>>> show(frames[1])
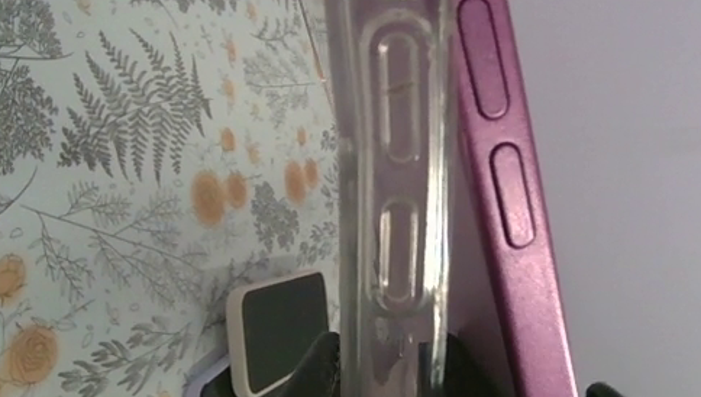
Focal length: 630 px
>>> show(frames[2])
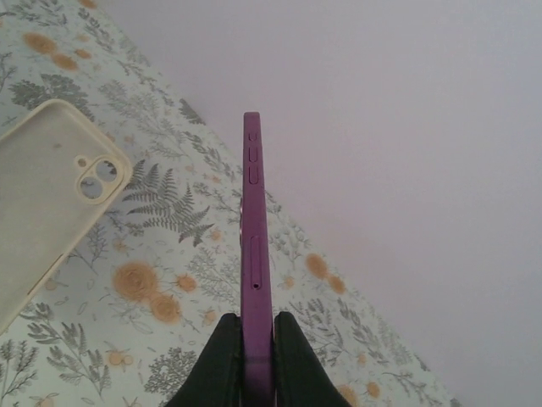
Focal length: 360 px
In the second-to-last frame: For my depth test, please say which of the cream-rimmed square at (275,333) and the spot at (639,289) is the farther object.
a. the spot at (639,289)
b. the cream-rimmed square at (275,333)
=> a. the spot at (639,289)
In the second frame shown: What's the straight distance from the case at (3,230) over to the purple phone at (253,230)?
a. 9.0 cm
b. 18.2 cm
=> b. 18.2 cm
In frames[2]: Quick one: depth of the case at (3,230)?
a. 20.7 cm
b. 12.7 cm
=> a. 20.7 cm
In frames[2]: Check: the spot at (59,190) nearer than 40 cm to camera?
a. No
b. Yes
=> b. Yes
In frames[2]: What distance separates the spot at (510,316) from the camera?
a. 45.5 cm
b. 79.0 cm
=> a. 45.5 cm
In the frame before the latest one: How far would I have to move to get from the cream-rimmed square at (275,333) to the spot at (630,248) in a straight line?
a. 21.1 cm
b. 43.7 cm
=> b. 43.7 cm
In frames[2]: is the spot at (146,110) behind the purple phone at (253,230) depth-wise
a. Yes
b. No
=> a. Yes
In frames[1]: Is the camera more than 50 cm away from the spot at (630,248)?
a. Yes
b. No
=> a. Yes
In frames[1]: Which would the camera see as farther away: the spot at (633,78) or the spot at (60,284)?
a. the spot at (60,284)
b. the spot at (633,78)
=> b. the spot at (633,78)
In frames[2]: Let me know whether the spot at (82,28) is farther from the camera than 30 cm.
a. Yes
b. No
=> a. Yes
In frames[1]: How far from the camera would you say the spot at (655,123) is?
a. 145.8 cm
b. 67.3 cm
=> b. 67.3 cm
